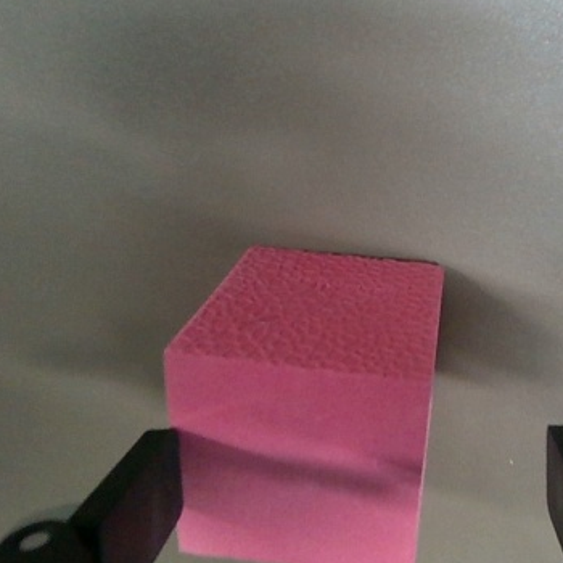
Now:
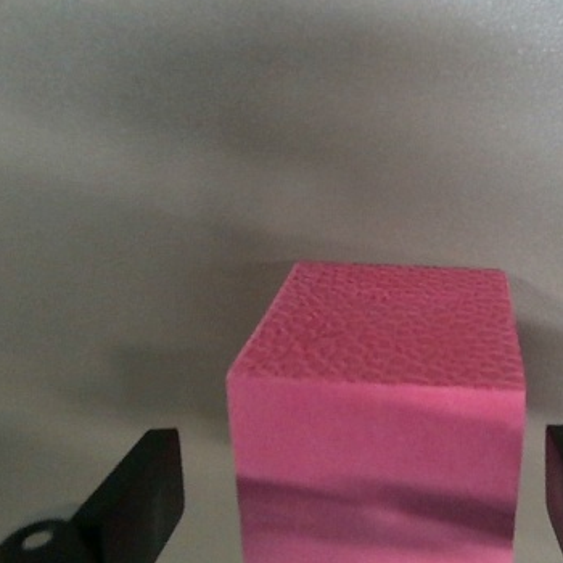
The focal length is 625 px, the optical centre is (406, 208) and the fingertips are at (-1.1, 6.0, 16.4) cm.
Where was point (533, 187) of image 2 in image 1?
[475, 187]
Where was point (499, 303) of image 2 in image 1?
[429, 297]
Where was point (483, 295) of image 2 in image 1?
[416, 289]
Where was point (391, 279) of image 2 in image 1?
[335, 268]
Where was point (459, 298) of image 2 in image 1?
[393, 290]
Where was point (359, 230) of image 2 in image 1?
[313, 218]
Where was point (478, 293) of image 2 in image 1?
[412, 287]
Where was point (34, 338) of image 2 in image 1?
[11, 303]
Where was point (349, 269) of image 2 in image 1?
[298, 256]
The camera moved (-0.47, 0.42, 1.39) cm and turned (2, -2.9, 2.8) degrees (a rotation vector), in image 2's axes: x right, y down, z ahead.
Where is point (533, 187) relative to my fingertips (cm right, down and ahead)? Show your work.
Match in image 1: (475, 187)
Lens distortion: small
Corrected for the turn = (475, 187) rotated by (-2, 2.9, -2.8) degrees = (507, 205)
Parallax in x = 507 - 533 = -26 px
Pixels from centre = 507 - 406 = 101 px
Depth = (focal length * move right - pixels from centre * move ahead) / parallax = (625 * (-0.47) - 101 * 1.39) / (-26) = (-293.75 - 140.39) / (-26) = -434.14 / (-26) = 16.7 cm
Right of the camera = (x - centre x) * depth / focal length = (533 - 406) * 16.7 / 625 = 3.4 cm
Down from the camera = (y - centre y) * depth / focal length = (187 - 208) * 16.7 / 625 = -0.6 cm
From the fingertips = (right, down, depth) - fingertips = (3.4, -0.6, 16.7) - (-1.1, 6.0, 16.4) = (4.5, -6.6, 0.3) cm
Between the fingers? no
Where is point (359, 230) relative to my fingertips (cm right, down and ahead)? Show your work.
Match in image 1: (313, 218)
Lens distortion: small
Corrected for the turn = (313, 218) rotated by (-2, 2.9, -2.8) degrees = (346, 243)
Parallax in x = 346 - 359 = -13 px
Pixels from centre = 346 - 406 = -60 px
Depth = (focal length * move right - pixels from centre * move ahead) / parallax = (625 * (-0.47) - (-60) * 1.39) / (-13) = (-293.75 - (-83.4)) / (-13) = -210.35 / (-13) = 16.2 cm
Right of the camera = (x - centre x) * depth / focal length = (359 - 406) * 16.2 / 625 = -1.2 cm
Down from the camera = (y - centre y) * depth / focal length = (230 - 208) * 16.2 / 625 = 0.6 cm
From the fingertips = (right, down, depth) - fingertips = (-1.2, 0.6, 16.2) - (-1.1, 6.0, 16.4) = (-0.1, -5.4, -0.2) cm
Between the fingers? no
